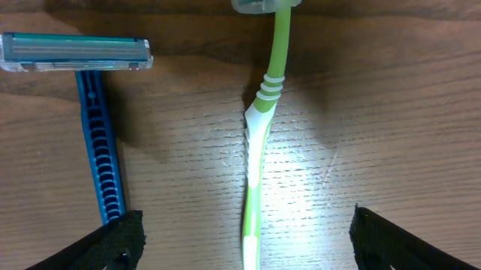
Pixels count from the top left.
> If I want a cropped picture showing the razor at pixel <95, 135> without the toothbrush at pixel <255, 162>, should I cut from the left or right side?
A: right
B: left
A: right
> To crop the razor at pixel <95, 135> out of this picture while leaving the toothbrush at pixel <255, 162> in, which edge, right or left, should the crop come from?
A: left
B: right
A: left
